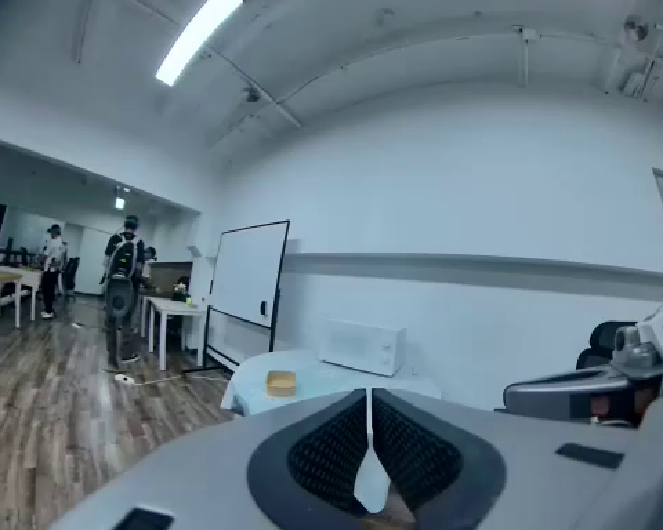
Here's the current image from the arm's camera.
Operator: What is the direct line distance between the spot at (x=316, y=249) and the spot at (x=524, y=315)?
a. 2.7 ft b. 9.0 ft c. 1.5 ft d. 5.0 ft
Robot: d
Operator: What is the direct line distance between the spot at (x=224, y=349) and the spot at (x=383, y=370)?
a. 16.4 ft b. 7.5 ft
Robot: b
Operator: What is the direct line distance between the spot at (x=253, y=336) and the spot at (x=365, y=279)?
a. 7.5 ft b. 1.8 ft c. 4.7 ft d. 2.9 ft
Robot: c
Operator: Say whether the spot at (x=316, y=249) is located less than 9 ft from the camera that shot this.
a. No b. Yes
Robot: b
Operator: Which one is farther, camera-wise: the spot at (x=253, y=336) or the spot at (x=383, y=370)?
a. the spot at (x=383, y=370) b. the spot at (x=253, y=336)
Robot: b
